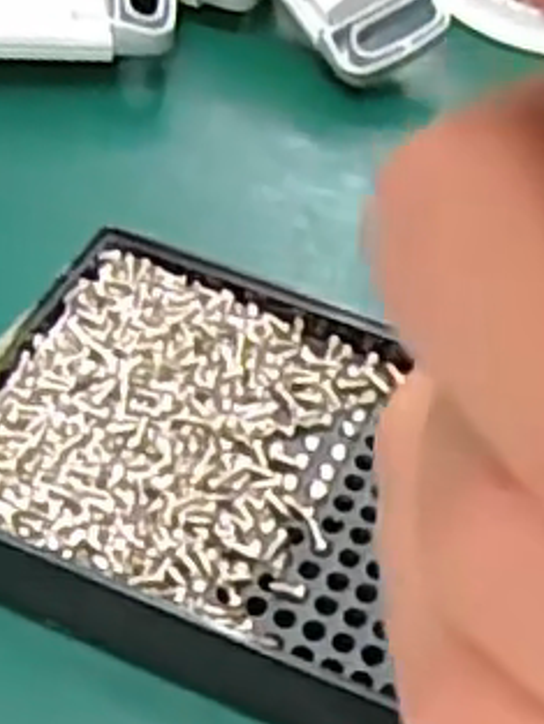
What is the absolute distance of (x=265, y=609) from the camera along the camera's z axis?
0.26 meters

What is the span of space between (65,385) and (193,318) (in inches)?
1.35

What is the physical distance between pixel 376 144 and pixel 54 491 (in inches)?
6.48

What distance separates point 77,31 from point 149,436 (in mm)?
145

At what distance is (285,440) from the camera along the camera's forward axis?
0.28 meters

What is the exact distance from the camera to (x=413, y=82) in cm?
40.7

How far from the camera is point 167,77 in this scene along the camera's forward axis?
392 mm

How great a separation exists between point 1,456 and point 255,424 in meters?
0.05

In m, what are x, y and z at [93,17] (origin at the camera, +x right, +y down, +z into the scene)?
(-0.050, -0.096, 0.369)

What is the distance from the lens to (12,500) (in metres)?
0.26

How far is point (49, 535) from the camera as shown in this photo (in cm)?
25.9

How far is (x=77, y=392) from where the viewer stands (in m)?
0.28

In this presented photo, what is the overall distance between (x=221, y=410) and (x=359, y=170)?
11.0 cm

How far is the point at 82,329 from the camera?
29.4 cm

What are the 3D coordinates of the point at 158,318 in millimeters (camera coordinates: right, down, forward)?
(-26, -10, 299)

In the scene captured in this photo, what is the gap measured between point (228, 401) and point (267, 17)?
17.1 cm

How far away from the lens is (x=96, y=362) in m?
0.29

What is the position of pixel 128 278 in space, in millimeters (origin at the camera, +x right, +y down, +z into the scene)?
(-33, -19, 307)
